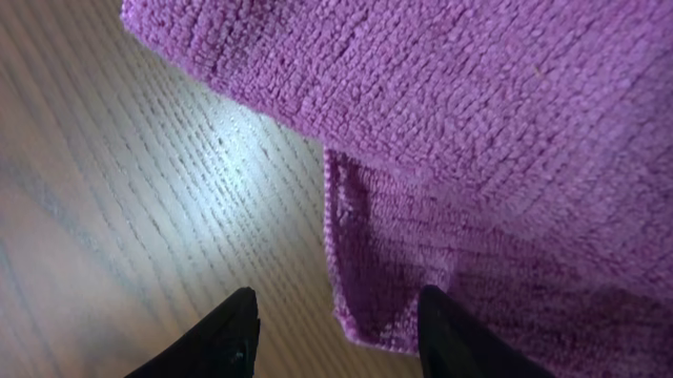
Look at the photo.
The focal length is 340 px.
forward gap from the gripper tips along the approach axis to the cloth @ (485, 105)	1.0 cm.
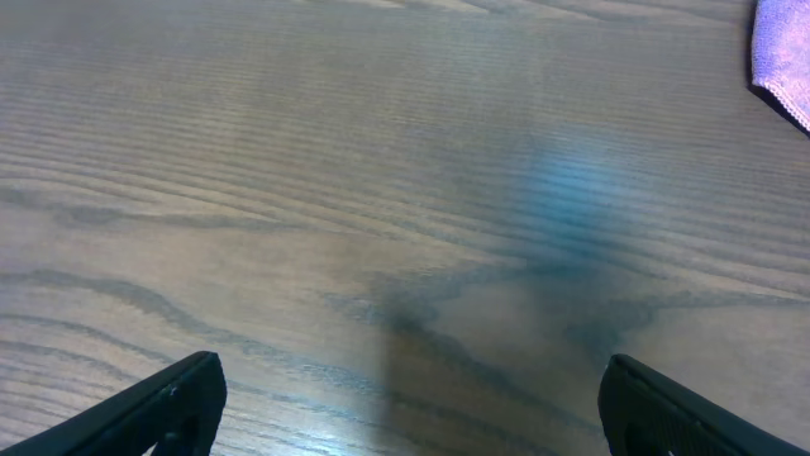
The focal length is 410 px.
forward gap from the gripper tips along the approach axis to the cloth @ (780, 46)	20.0 cm.
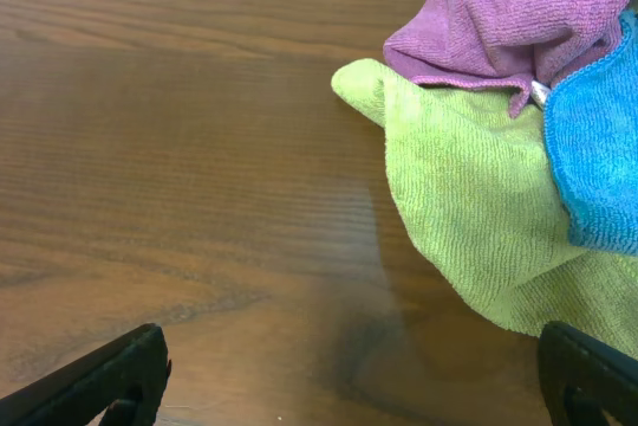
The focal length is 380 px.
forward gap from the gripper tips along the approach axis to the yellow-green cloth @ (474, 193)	8.1 cm.
